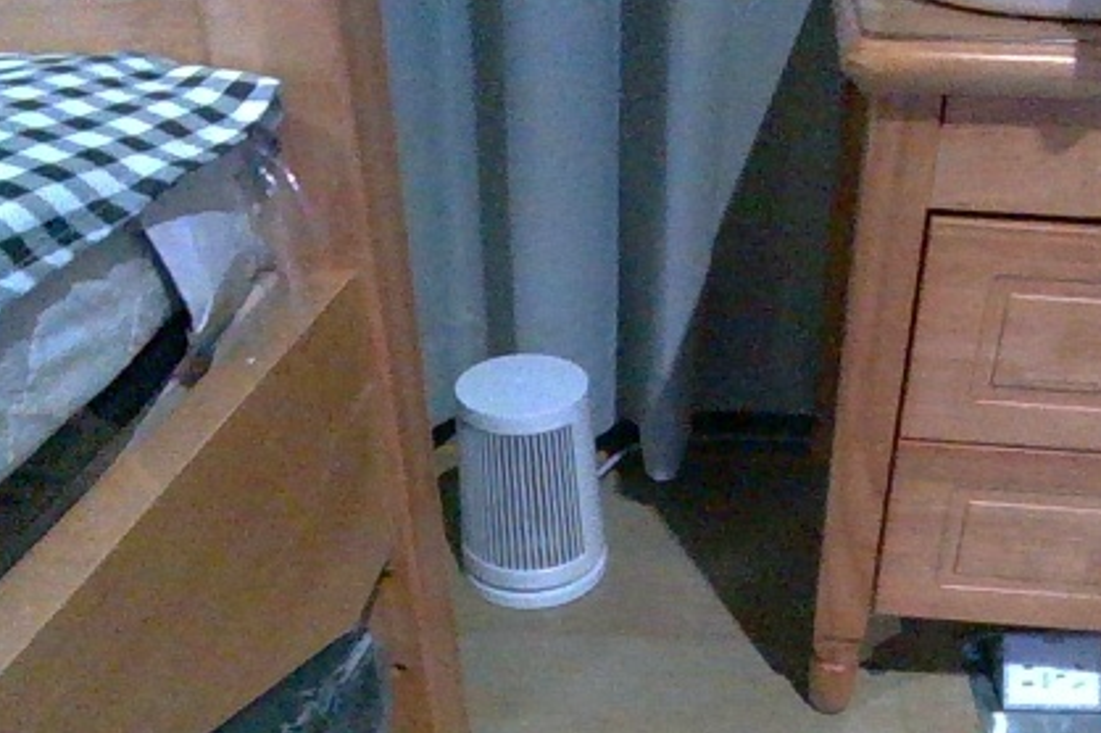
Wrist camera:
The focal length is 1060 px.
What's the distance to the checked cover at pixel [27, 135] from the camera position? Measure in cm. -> 36.6 centimetres
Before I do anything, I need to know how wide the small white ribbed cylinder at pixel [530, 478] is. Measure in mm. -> 121 millimetres
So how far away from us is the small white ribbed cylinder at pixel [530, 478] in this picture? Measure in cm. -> 88.9 centimetres
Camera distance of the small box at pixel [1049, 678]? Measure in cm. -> 83.8 centimetres
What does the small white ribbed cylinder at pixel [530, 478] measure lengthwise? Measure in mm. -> 228 millimetres
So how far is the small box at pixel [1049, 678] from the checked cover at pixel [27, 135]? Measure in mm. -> 755 millimetres
